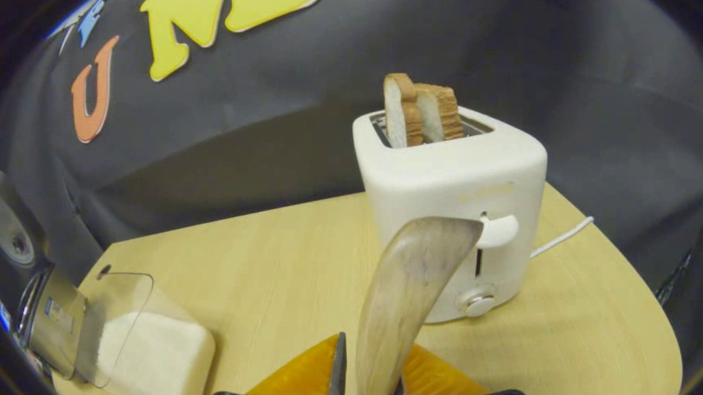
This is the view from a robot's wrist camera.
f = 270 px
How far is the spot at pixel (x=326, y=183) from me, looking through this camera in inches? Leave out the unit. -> 17.8
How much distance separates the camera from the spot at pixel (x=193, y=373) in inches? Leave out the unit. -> 6.2
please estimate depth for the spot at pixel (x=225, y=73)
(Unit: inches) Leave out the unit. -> 13.3
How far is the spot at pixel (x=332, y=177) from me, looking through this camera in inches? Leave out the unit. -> 17.4
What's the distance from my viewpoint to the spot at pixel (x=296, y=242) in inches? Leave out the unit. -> 14.8
